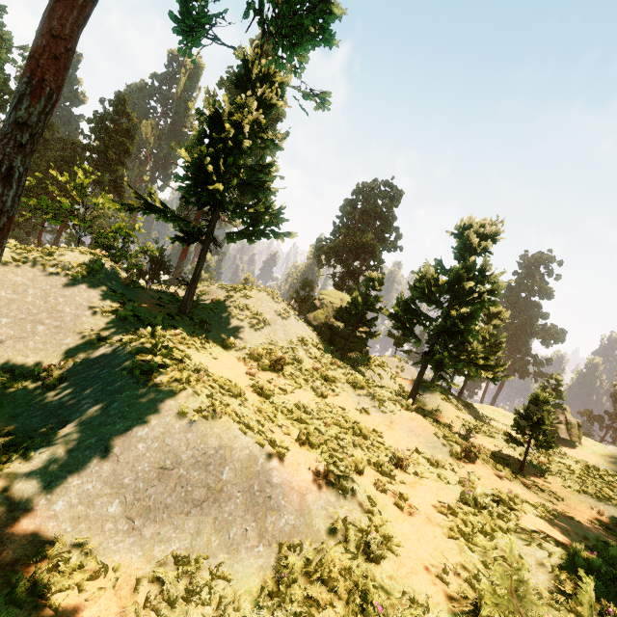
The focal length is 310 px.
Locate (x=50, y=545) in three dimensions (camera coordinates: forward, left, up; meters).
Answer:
(5.25, 4.39, -4.03)

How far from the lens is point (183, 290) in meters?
17.0

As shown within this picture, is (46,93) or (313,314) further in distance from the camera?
(313,314)

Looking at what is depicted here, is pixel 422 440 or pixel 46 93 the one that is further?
pixel 422 440

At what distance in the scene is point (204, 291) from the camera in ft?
55.3

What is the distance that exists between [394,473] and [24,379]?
10.9 m

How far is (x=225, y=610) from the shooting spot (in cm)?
472

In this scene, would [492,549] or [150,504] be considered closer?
[150,504]

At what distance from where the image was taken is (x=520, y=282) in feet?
218

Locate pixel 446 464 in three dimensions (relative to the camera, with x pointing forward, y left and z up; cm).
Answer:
(1073, -481, -542)

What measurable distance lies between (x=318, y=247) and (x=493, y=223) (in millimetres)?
25841

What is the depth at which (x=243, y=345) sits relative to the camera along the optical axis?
14.0 metres

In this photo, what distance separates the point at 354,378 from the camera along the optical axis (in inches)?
594

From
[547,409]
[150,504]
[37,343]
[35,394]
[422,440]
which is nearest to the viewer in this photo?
[150,504]

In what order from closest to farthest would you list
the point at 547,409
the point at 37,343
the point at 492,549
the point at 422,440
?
1. the point at 492,549
2. the point at 37,343
3. the point at 422,440
4. the point at 547,409

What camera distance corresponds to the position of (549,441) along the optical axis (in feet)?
43.5

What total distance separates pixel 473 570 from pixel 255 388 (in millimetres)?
7353

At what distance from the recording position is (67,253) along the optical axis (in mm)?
12156

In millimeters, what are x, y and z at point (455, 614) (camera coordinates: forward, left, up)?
(5023, -2394, -4984)

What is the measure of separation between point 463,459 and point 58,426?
1243 cm

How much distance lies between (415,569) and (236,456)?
13.1ft

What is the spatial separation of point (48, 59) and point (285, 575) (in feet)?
34.0

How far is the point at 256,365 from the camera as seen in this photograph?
43.0 feet
